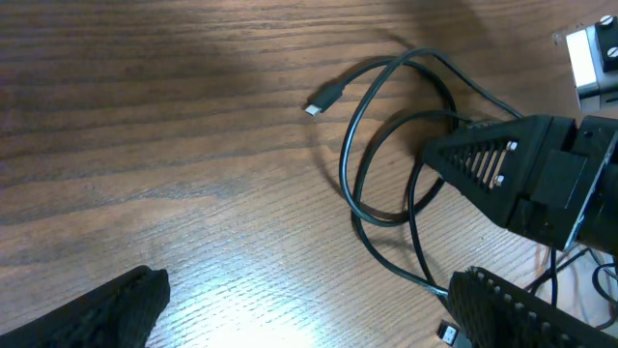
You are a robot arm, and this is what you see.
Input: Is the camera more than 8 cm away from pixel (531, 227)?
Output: yes
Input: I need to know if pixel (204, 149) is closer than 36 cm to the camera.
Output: yes
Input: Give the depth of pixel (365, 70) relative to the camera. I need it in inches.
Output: Its depth is about 9 in.
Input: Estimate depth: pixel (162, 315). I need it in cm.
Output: The depth is 16 cm.
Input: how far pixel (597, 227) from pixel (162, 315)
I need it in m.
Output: I'd say 0.23 m.
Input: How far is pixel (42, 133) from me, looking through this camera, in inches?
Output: Looks like 6 in.
